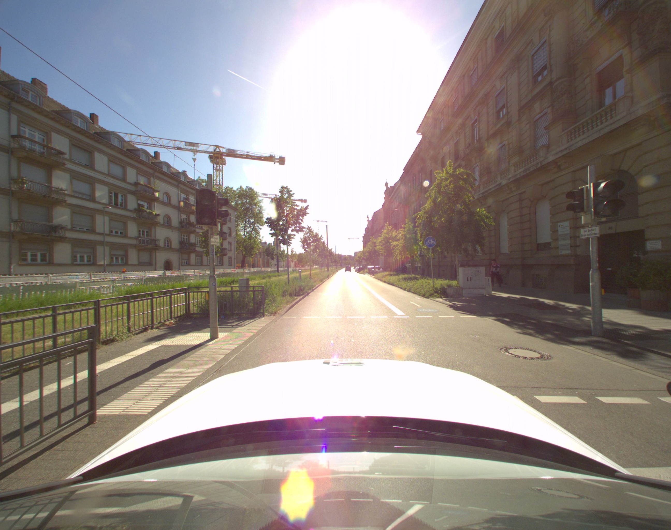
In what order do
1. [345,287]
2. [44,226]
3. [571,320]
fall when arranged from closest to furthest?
[571,320]
[345,287]
[44,226]

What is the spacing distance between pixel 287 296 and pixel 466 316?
7450 millimetres

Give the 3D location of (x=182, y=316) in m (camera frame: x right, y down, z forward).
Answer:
(-4.81, 1.58, 7.65)

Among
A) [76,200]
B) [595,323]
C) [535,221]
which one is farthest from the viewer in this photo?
[76,200]

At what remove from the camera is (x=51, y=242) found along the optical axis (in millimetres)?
21491

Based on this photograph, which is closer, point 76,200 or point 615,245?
point 615,245

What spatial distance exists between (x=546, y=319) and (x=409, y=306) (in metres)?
4.11

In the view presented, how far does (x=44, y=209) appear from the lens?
21176 mm

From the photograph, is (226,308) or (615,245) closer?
(226,308)

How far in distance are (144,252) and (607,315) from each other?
4045 cm

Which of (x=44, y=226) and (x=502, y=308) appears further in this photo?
(x=44, y=226)

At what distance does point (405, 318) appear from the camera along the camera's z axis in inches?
296

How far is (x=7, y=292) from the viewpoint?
34.0ft

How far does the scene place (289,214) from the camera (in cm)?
1466

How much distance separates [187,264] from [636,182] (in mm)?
46854

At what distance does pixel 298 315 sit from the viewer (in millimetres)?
8108

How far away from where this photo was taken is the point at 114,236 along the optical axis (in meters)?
27.3

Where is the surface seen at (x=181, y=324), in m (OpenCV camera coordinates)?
(-4.41, 1.69, 6.99)

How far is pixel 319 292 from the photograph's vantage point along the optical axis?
50.4 feet

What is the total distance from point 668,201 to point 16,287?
80.4 feet

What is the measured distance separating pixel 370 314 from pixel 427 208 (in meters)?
9.09

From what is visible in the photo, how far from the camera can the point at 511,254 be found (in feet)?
52.3

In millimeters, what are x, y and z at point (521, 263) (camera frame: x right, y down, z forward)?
(10642, 17, 14710)
